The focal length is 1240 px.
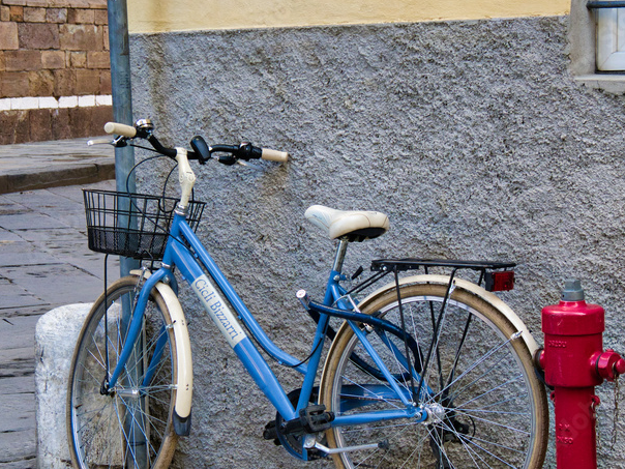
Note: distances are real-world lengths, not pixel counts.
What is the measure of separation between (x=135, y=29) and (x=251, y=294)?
1.01m

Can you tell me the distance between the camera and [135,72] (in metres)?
4.28

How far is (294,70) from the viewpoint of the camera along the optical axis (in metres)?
3.93

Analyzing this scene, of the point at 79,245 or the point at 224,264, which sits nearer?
the point at 224,264

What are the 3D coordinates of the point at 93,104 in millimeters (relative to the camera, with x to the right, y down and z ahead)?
(-3353, -1994, 19082)

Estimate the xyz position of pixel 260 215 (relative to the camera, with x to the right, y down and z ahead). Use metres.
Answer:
(-0.17, -0.06, 4.05)

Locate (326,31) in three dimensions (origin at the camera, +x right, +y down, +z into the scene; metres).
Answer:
(0.04, -0.62, 3.85)

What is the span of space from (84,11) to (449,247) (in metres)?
16.1

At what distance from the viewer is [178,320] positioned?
383 centimetres

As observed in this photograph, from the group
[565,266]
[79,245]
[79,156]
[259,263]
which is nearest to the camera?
[565,266]

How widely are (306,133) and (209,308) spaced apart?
63 cm

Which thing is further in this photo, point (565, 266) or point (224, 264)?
point (224, 264)

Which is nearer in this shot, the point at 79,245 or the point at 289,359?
the point at 289,359

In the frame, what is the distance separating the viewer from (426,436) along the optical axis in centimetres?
364

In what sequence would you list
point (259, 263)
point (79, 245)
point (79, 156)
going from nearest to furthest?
point (259, 263)
point (79, 245)
point (79, 156)

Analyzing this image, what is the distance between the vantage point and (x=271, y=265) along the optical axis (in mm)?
4027

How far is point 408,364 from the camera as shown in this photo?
3463 mm

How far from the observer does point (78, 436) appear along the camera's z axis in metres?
4.13

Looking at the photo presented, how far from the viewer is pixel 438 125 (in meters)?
3.65

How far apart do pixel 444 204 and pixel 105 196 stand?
108 cm

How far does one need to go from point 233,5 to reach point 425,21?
729mm

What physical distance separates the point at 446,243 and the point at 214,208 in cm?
89

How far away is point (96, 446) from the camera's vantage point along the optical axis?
13.7ft
